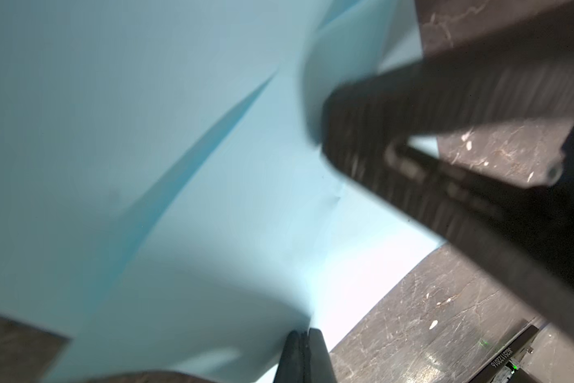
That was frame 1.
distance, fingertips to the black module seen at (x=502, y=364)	365 mm
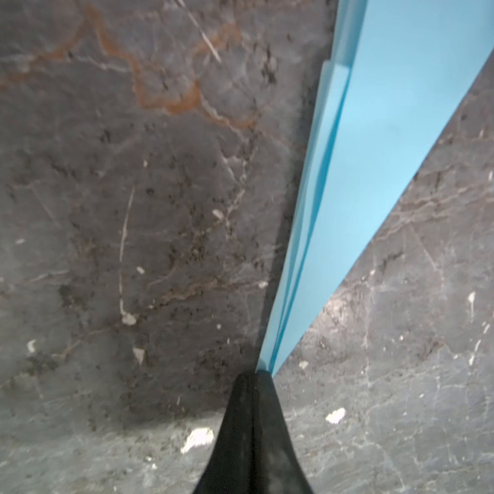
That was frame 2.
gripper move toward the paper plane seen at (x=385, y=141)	39 mm right, 74 mm up and 21 mm forward
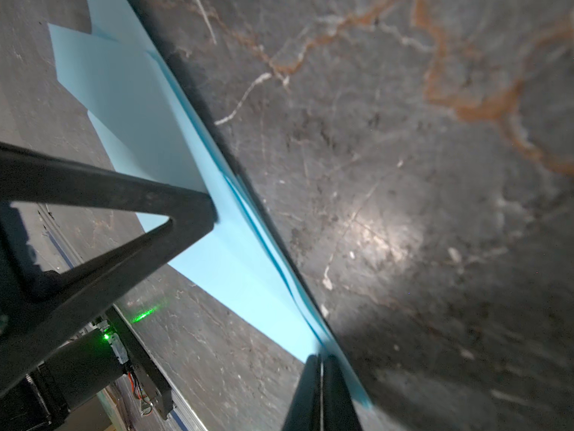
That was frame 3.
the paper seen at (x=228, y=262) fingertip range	57 mm
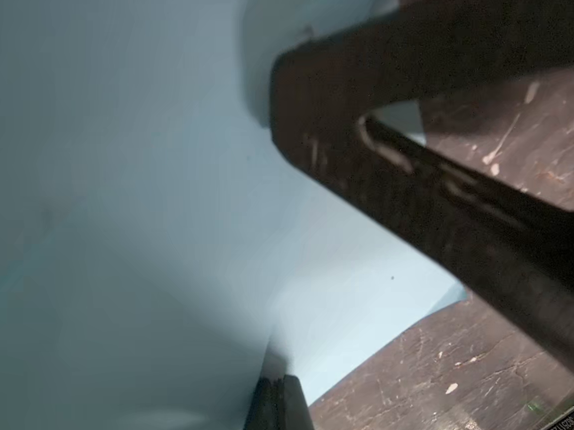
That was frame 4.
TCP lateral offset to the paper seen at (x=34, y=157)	34 mm left
